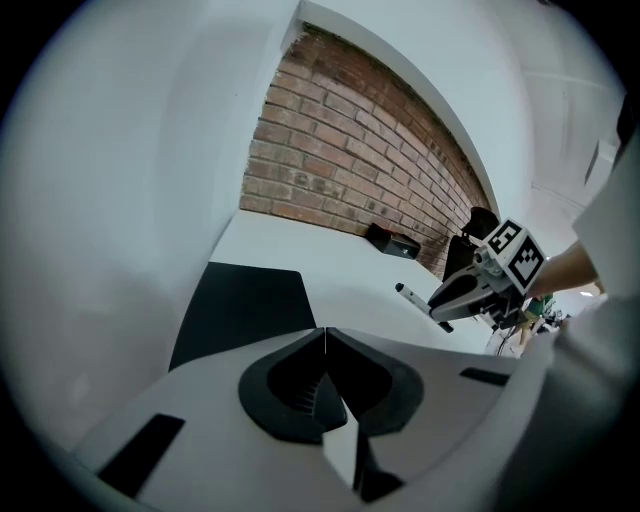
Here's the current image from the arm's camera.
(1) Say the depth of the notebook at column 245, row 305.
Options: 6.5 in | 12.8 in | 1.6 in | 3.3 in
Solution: 6.5 in
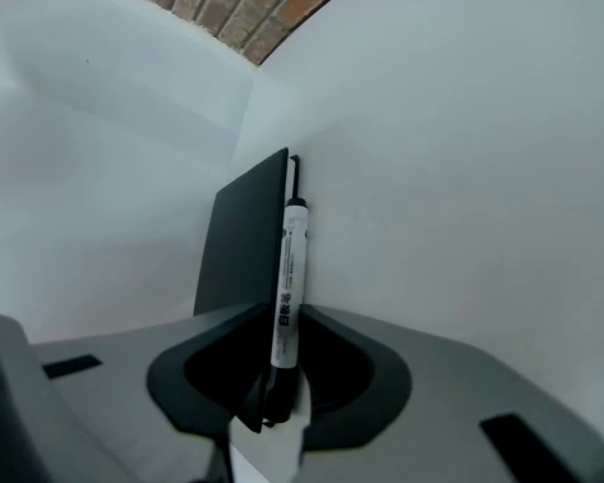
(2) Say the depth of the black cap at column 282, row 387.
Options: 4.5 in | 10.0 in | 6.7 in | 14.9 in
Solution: 4.5 in
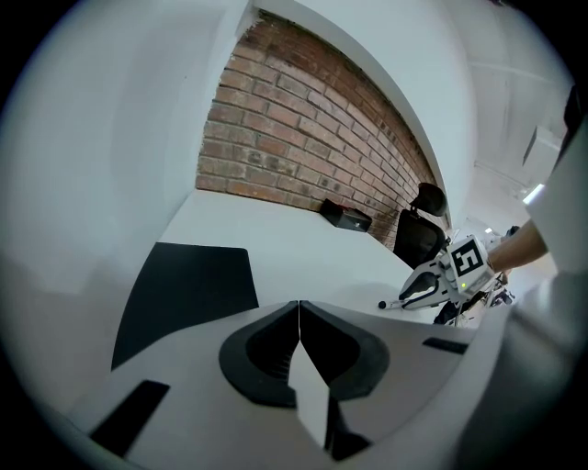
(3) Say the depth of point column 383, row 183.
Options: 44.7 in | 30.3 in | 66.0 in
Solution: 30.3 in
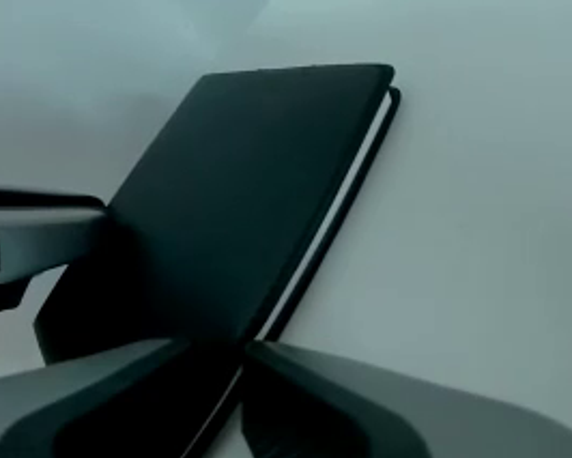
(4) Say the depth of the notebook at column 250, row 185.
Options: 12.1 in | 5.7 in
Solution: 5.7 in
